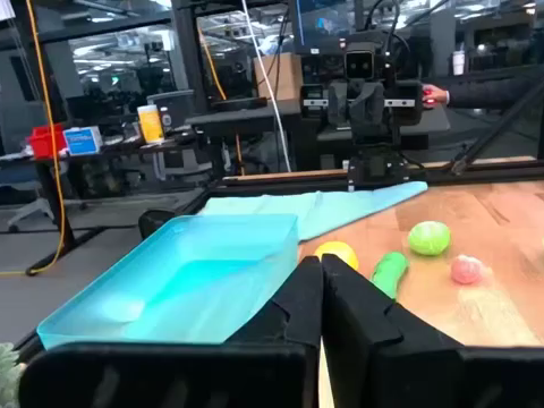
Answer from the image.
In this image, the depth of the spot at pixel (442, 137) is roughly 99.1 cm.
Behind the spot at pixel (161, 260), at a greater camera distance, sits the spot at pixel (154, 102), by 192.7 cm.
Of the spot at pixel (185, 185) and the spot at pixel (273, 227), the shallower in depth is the spot at pixel (273, 227).
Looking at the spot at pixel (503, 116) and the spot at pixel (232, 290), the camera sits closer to the spot at pixel (232, 290).
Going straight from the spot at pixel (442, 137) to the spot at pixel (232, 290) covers 79.9 cm.
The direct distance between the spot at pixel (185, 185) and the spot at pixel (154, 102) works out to 122.7 cm.
